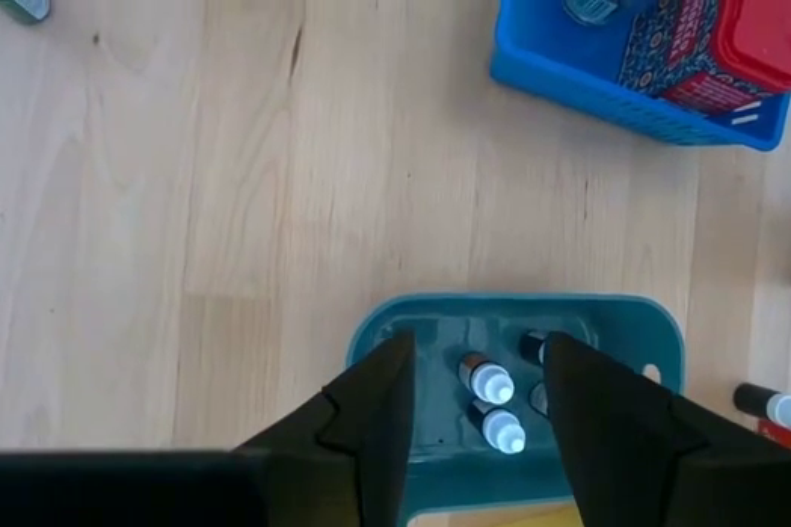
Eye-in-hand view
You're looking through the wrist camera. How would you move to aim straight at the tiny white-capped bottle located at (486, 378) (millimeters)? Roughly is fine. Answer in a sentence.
To line the gripper up with the tiny white-capped bottle located at (486, 378), it should move 11 mm to the right and 72 mm down.
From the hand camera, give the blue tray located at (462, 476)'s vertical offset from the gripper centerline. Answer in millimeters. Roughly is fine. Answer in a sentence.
In the tool frame, the blue tray located at (462, 476)'s up/down displacement from the approach line is 129 mm down.
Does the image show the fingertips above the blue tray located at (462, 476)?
Yes.
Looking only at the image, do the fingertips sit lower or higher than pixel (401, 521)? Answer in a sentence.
In the image, the fingertips appear higher than pixel (401, 521).
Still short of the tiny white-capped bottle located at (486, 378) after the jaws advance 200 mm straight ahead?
no
